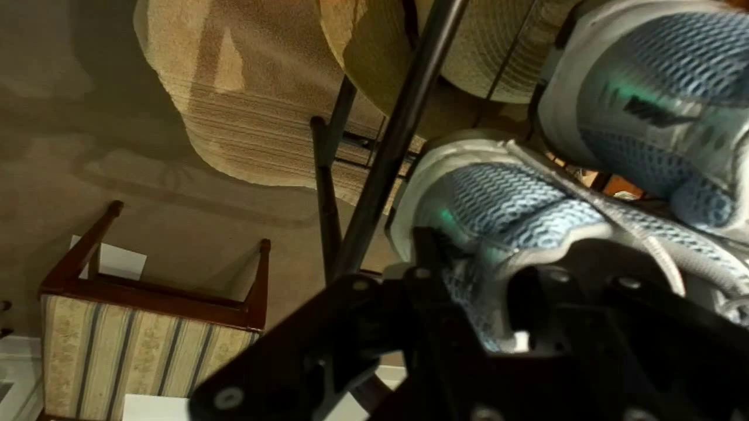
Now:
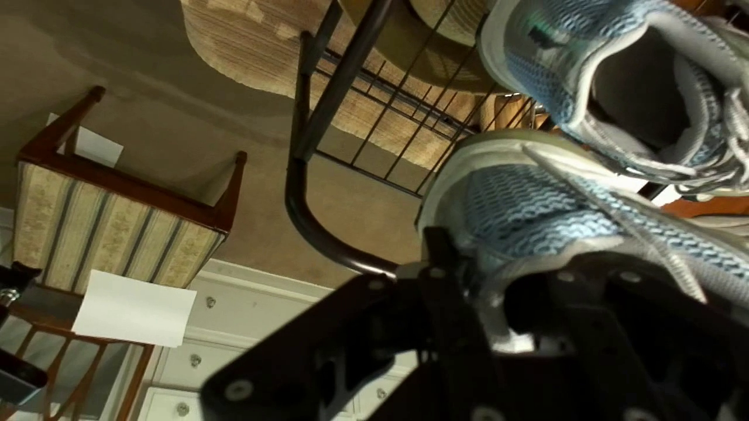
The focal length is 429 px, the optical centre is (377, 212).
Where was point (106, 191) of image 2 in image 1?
[132, 309]
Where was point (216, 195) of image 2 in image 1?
[245, 288]
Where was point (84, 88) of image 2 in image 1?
[103, 205]
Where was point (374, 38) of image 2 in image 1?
[415, 123]
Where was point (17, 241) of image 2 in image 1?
[47, 377]
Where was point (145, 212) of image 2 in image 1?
[174, 324]
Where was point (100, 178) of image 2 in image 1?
[124, 297]
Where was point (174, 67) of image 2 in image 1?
[187, 169]
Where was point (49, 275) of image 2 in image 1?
[83, 407]
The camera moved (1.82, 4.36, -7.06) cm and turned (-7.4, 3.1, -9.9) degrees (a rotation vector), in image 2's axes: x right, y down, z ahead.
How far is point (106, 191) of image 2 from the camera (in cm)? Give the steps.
In image 1: (132, 309)
Lens distortion: small
Without the rotation = (132, 309) rotated by (7.4, -3.1, 9.9) degrees = (95, 209)
Disparity in y = 209 - 191 = 18 px
Pixels from centre = 209 - 212 = -3 px
Depth = (focal length · move down - pixels from centre · move ahead) / disparity = (429 · 4.36 - (-3) · (-7.06)) / 18 = (1870.44 - 21.18) / 18 = 1849.26 / 18 = 102.7 cm
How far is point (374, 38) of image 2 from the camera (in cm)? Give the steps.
In image 1: (415, 123)
Lens distortion: small
Without the rotation = (415, 123) rotated by (7.4, -3.1, 9.9) degrees = (413, 70)
Disparity in x = 413 - 374 = 39 px
Pixels from centre = 413 - 377 = 36 px
Depth = (focal length · move right - pixels from centre · move ahead) / disparity = (429 · 1.82 - 36 · (-7.06)) / 39 = (780.78 - (-254.16)) / 39 = 1034.94 / 39 = 26.5 cm
